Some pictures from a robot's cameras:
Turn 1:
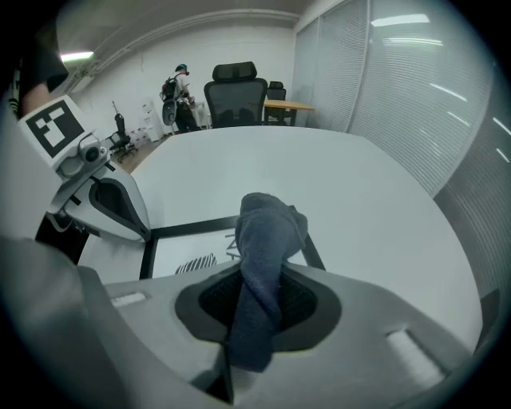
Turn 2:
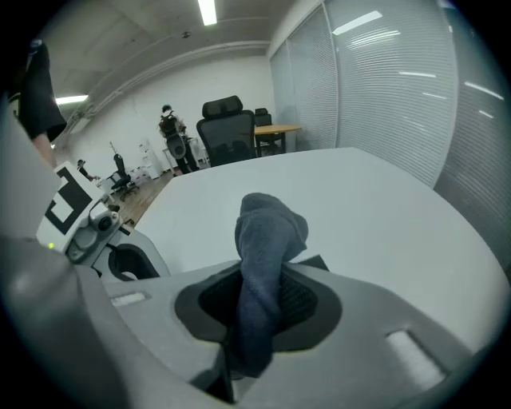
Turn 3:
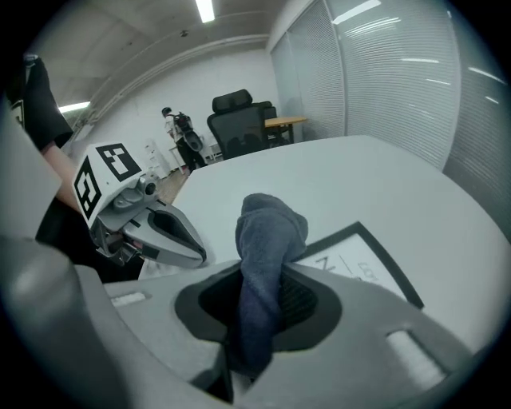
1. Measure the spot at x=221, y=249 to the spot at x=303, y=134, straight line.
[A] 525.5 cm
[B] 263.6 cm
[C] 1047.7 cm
B
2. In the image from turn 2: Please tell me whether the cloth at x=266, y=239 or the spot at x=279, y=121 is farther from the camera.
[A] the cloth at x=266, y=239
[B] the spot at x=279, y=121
B
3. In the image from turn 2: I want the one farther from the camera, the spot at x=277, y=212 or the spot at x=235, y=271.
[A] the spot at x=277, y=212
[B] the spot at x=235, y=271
A
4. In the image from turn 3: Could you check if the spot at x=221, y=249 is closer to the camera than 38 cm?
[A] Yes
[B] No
A
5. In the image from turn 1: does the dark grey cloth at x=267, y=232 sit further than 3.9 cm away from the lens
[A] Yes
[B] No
A
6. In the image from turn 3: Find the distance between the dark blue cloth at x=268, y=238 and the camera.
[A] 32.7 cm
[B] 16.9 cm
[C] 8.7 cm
C
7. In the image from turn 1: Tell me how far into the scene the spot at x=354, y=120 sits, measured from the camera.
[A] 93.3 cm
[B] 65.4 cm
A
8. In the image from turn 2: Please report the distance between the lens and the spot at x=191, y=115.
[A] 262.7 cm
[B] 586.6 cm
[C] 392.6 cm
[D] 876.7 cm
A
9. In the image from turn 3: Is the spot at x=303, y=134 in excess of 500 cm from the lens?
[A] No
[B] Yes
A
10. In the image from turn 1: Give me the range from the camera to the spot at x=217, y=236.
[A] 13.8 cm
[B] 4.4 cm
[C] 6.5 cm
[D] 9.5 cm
A
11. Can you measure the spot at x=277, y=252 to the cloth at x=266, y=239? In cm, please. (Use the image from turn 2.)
1.2 cm.
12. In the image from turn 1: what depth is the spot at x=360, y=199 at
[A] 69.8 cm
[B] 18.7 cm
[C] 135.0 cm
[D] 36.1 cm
B
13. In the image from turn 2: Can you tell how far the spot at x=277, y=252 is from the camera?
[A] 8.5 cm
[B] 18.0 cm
A
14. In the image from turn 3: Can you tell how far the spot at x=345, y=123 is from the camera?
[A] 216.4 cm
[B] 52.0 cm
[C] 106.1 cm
C
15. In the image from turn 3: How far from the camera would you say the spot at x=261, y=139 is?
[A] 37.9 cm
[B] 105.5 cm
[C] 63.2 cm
B
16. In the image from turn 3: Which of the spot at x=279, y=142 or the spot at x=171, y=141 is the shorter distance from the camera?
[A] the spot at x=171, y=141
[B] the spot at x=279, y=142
B
